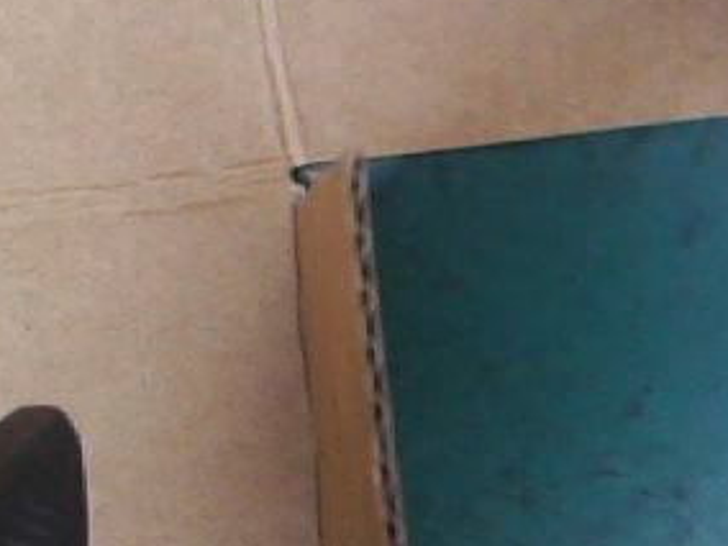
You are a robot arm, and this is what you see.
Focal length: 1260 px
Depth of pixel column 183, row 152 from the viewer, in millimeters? 186 millimeters
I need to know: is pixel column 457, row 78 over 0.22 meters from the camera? no
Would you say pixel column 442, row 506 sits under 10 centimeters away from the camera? no
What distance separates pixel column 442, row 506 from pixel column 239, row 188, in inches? 2 inches
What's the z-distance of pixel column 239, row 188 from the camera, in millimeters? 185 millimeters
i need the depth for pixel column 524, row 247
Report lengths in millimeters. 178 millimeters
